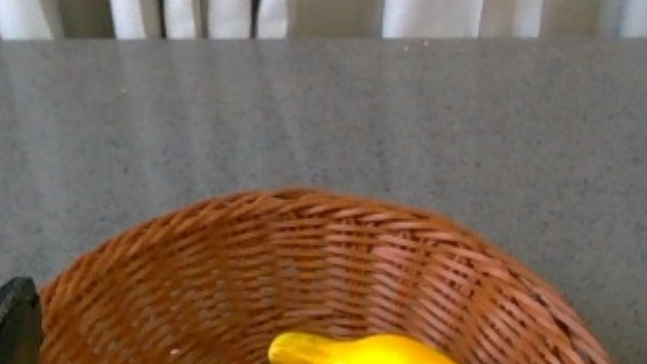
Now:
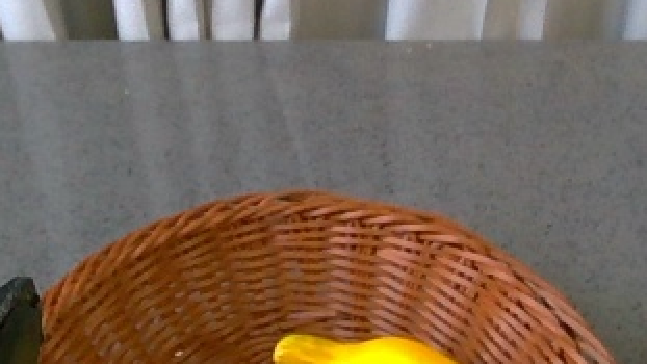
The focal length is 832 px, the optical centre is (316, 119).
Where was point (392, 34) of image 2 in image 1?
[388, 32]
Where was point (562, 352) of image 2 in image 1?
[557, 349]
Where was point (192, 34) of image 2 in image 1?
[189, 32]
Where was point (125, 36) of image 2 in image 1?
[122, 35]
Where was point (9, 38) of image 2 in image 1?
[6, 37]
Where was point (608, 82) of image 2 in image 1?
[605, 79]
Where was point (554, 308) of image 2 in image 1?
[549, 306]
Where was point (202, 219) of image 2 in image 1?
[198, 217]
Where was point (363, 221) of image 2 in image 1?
[358, 219]
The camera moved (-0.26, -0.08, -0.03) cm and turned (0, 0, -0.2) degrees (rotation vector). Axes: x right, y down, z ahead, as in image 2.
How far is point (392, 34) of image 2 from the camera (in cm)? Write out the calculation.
In image 1: (388, 32)
Lens distortion: small
Corrected for the turn = (388, 32) rotated by (0, 0, 0.2) degrees = (388, 32)
Parallax in x = 388 - 392 = -4 px, too small to triangulate
Depth ≈ 65.9 cm
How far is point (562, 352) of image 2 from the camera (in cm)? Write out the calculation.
In image 1: (557, 349)
Lens distortion: small
Corrected for the turn = (557, 349) rotated by (0, 0, 0.2) degrees = (556, 350)
Parallax in x = 556 - 562 = -6 px, too small to triangulate
Depth ≈ 31.8 cm
